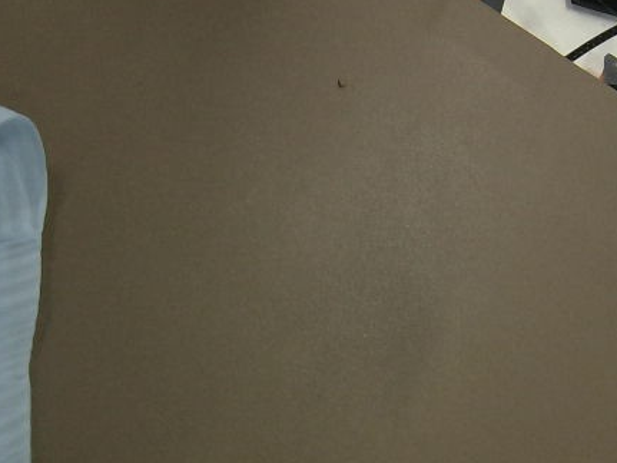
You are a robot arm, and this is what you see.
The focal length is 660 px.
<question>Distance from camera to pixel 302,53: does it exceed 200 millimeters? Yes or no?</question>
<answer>yes</answer>
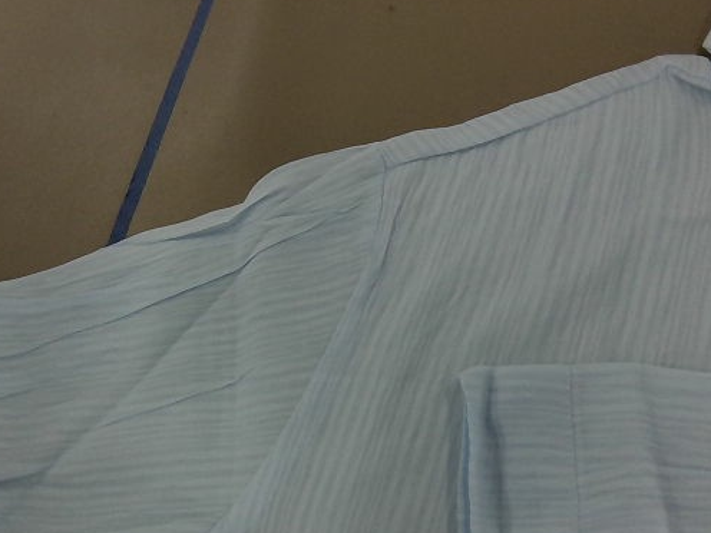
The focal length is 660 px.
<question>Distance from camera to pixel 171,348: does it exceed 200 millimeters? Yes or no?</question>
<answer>yes</answer>
